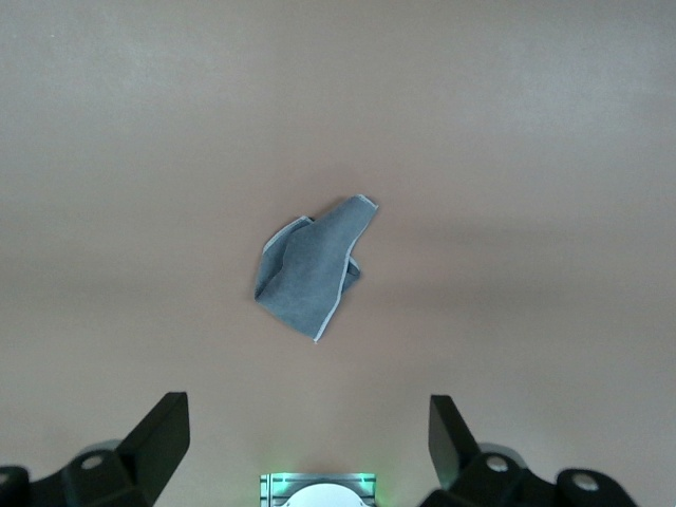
Operator: Work out how far left or right the towel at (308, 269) is from the claw. [cm]
Robot: 2.8 centimetres left
